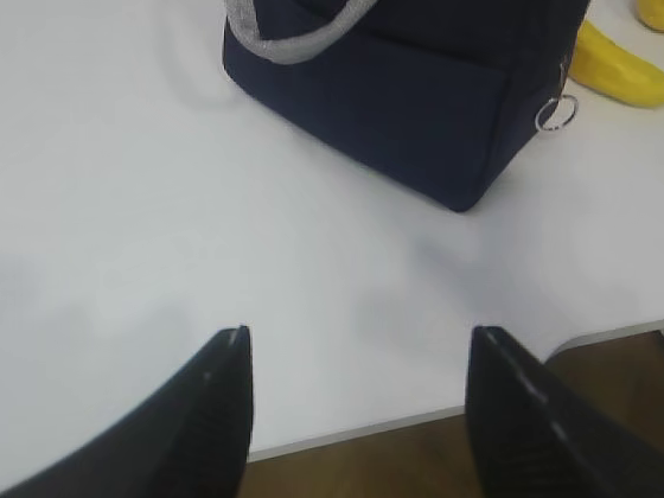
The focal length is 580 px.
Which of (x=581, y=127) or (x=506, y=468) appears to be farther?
(x=581, y=127)

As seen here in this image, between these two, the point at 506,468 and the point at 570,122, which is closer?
the point at 506,468

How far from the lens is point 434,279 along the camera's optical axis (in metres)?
0.333

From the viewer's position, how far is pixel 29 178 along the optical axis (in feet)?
1.167

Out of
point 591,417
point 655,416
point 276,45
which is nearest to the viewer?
point 591,417

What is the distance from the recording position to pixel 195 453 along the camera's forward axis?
3.45 inches

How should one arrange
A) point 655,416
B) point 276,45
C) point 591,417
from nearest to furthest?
point 591,417 → point 276,45 → point 655,416

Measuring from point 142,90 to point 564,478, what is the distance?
396 mm

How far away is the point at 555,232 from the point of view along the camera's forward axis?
14.13 inches

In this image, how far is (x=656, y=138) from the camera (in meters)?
0.416

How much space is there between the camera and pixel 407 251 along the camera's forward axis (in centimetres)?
34.3

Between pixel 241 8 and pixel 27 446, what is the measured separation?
0.244 meters

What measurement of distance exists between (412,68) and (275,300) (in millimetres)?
142

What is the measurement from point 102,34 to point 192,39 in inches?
2.62

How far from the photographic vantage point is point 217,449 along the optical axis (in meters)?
0.098

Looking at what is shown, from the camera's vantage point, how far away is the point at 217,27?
0.459m

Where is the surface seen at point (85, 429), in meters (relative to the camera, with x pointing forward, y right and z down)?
(0.273, -0.110, 0.081)

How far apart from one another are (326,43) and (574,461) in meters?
0.254

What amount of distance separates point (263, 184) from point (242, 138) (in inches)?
1.72

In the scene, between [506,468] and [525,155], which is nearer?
[506,468]

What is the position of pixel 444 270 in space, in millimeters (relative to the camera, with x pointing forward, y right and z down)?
(337, 65, 13)

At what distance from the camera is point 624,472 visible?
0.071 m

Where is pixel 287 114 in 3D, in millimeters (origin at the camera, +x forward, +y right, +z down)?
(393, -30, -92)
